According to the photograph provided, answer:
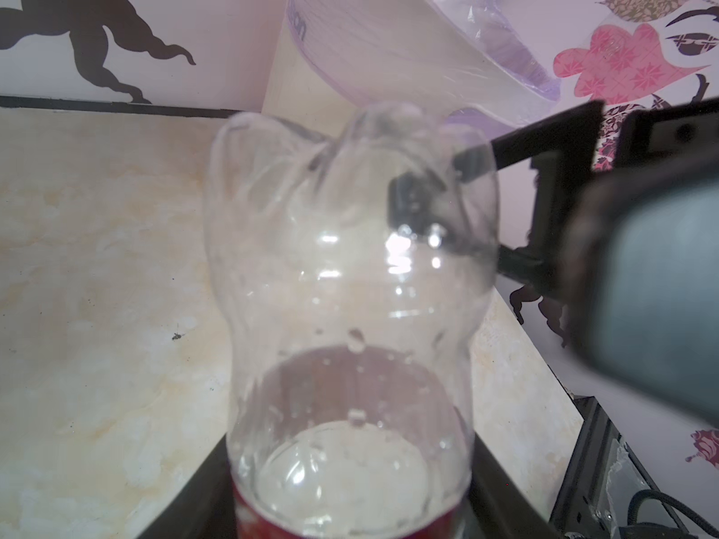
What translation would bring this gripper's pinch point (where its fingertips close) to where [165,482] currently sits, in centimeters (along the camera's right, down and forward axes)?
(-15.4, 11.5, 14.5)

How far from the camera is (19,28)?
0.948 ft

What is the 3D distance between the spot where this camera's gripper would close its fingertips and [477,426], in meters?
0.427

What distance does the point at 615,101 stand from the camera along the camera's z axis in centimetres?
51.1

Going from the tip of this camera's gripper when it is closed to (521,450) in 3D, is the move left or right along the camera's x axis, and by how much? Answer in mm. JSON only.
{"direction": "right", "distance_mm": 249}

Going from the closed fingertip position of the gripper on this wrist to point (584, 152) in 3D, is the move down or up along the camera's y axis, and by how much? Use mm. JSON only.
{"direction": "up", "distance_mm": 87}

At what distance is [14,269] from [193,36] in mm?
344

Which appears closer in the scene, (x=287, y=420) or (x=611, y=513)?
(x=287, y=420)

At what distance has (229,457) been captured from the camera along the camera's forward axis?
0.067 meters

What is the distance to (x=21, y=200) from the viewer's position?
26.8 cm

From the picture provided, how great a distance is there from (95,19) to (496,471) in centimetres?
52.2

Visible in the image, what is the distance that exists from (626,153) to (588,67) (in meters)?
0.574

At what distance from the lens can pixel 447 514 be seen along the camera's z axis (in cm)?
6.5

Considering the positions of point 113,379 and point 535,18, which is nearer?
point 113,379

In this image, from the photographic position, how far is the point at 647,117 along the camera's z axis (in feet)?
0.369

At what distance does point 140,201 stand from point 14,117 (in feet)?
0.480

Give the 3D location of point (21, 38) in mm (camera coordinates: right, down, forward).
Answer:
(-365, -234, 295)

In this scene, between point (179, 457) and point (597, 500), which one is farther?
point (597, 500)

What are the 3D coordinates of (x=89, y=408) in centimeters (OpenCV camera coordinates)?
(-21.9, 10.5, 23.5)

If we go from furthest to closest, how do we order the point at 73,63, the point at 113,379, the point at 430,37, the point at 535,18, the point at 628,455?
the point at 628,455 > the point at 535,18 > the point at 73,63 > the point at 113,379 > the point at 430,37

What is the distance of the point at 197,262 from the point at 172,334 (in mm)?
82

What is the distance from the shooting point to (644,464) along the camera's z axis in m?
0.621

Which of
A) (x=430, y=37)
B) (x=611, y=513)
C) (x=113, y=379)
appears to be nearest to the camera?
(x=430, y=37)

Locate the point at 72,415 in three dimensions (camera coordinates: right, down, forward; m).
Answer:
(-0.226, 0.107, 0.228)

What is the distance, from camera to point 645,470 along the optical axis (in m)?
0.618

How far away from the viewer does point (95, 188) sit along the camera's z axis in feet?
1.012

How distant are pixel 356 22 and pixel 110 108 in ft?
1.224
